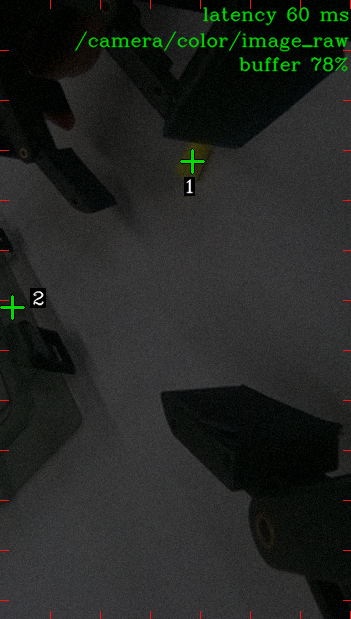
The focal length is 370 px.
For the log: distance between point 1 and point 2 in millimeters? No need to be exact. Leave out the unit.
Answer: 125
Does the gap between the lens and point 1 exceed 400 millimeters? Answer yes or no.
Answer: No.
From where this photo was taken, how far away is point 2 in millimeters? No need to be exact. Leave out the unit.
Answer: 204
